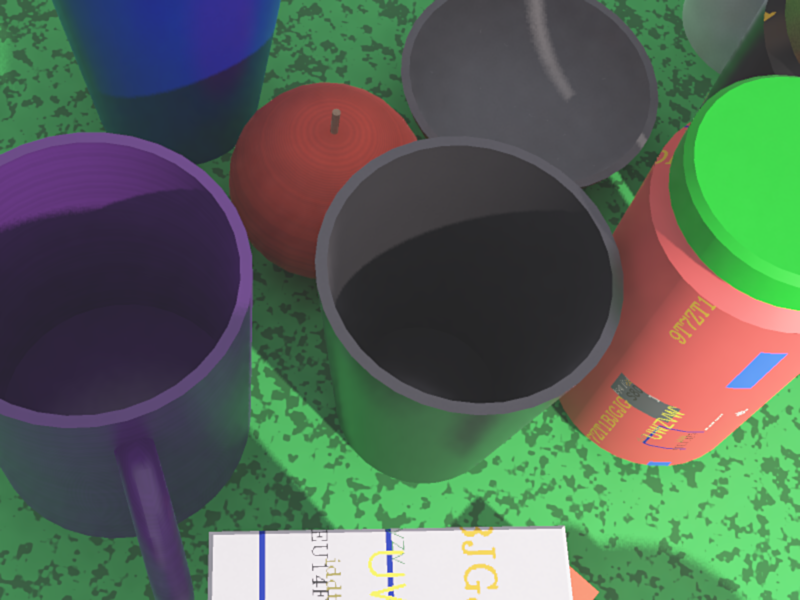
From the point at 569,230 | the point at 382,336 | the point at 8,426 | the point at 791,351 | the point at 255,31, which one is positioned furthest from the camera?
the point at 382,336

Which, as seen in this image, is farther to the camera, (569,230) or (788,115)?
(569,230)

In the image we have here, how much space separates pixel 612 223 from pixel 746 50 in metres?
0.089

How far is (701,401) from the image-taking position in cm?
32.9

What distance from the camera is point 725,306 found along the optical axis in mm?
285

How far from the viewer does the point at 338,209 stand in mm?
303

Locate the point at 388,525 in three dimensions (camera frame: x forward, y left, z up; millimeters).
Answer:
(368, 4, -72)

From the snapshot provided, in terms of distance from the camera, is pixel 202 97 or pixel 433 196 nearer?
pixel 433 196

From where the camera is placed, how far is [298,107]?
364 mm

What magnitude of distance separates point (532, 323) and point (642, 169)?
114 mm

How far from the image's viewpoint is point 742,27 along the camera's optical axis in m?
0.434

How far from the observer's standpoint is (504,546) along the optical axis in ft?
0.706

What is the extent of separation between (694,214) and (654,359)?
0.057 metres

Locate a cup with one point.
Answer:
(459, 300)

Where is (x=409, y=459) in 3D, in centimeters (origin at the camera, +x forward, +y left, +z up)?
(34.3, -0.3, -4.7)

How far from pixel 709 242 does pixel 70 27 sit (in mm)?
201

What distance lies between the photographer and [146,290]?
1.232 feet

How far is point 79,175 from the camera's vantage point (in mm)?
312
